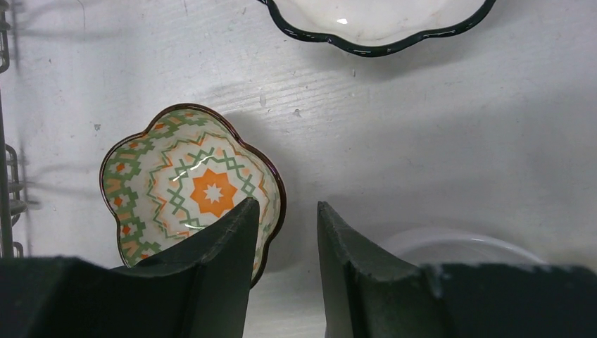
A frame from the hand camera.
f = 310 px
### How far back from the spot at pixel (112, 200) is the spot at pixel (77, 243) along the optical axis? Measure in centimetres. Tell me briefly.
About 5.1 cm further away.

### What's the depth of the spot at pixel (165, 229) in this frame? Measure in centimetres. Tell me briefly.
It's 18.4 cm away.

### how far is the spot at pixel (112, 200) from the spot at pixel (22, 205) in real life
Measure in centimetres. Tell me briefly.
Approximately 10.7 cm.

### What's the distance from my viewpoint to the spot at pixel (55, 99)? Measure in centimetres. Tell me briefly.
Roughly 19.8 cm.

